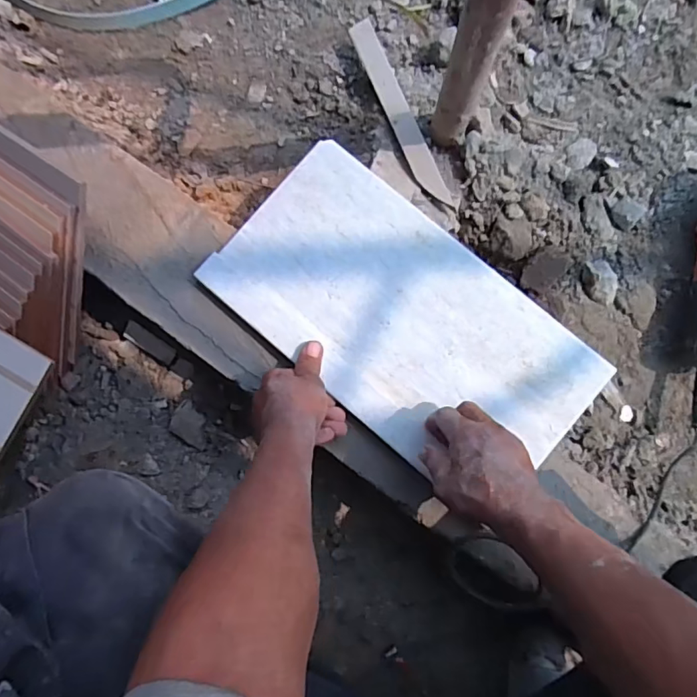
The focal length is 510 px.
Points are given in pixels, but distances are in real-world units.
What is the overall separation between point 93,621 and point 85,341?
456 mm

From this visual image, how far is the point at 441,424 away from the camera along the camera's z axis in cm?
46.2

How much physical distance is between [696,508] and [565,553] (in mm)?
404

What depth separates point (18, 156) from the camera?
0.523 meters

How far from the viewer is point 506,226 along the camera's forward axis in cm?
63.0

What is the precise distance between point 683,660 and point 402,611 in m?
0.398

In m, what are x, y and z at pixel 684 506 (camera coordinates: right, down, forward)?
(0.408, 0.193, 0.609)

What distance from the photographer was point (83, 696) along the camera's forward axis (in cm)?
27.6

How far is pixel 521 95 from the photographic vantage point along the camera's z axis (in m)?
0.704

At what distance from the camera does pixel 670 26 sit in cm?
72.9

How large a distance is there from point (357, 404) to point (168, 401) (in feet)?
0.868

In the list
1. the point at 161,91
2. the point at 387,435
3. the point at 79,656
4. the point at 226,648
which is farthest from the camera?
the point at 161,91

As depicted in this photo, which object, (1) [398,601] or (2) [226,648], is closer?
(2) [226,648]

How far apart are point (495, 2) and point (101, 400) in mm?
601

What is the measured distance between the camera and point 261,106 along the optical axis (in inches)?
28.22

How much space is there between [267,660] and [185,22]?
2.612 feet

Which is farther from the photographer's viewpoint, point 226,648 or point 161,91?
point 161,91

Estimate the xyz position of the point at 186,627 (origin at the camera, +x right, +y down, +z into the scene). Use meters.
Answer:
(-0.083, 0.144, 0.261)

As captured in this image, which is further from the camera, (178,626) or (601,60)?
(601,60)

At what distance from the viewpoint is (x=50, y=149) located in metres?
0.579

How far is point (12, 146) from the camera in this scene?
0.522 m

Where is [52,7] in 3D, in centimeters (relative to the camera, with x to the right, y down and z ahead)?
(-41.7, -48.0, 75.2)

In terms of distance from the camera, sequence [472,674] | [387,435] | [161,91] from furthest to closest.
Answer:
[161,91], [472,674], [387,435]
